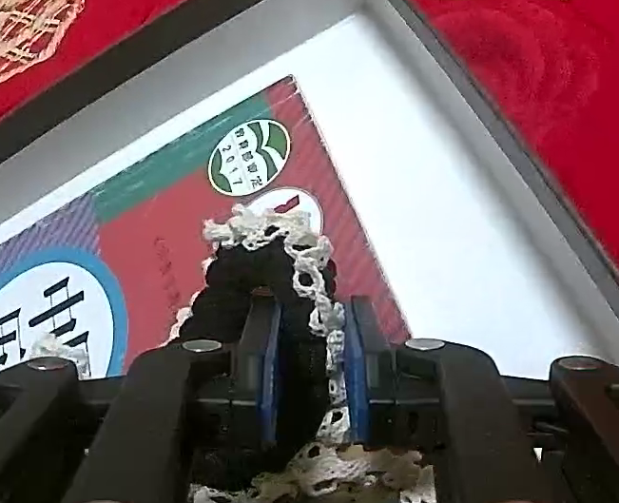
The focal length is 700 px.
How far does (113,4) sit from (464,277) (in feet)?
0.86

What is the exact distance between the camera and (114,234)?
0.792 feet

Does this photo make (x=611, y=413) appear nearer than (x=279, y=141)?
Yes

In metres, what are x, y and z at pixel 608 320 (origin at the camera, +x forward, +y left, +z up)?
(0.145, -0.064, -0.017)

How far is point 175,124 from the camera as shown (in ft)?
0.83

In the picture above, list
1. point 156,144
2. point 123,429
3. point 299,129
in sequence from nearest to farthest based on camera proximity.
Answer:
point 123,429, point 299,129, point 156,144

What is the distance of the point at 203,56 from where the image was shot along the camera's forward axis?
0.821 ft

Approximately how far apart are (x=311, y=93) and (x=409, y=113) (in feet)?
0.12

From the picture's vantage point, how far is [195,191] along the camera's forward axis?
9.24 inches

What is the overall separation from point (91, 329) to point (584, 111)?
168 millimetres

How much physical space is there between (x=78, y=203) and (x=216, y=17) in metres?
0.09

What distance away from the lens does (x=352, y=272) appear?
0.20 meters

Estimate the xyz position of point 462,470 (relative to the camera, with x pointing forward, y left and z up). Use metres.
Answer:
(0.067, -0.015, -0.022)

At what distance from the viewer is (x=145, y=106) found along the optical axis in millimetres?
256

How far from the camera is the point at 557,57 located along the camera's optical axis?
0.21m

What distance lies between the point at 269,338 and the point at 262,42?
0.17 metres

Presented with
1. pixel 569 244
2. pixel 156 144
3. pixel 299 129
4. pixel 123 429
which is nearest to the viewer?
pixel 123 429

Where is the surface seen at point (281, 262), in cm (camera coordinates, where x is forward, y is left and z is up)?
(14.5, 0.6, -0.2)

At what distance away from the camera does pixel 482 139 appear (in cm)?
18.4

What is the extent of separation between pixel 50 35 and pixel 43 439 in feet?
1.10

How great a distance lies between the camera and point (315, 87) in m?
0.24

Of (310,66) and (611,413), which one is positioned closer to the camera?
(611,413)
